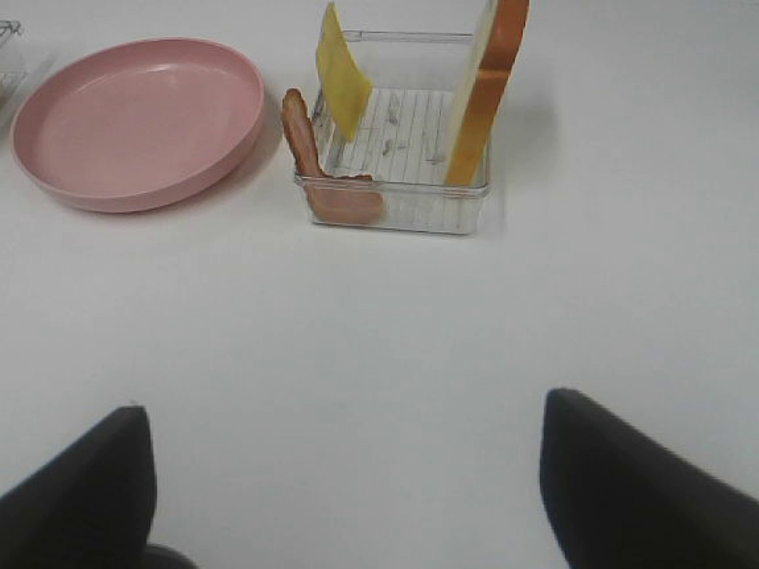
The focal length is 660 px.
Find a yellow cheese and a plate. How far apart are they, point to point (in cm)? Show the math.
Yellow cheese: pixel (346, 90), depth ≈ 54.1 cm
Plate: pixel (144, 123), depth ≈ 56.4 cm
Offset across the image ≈ 17.3 cm
Depth offset = 56.4 - 54.1 = 2.3 cm
Distance = √(offset across the image² + depth offset²) = √(17.3² + 2.3²) = 17.5 cm
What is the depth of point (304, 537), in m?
0.340
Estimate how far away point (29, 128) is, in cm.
54.3
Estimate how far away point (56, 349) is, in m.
0.427
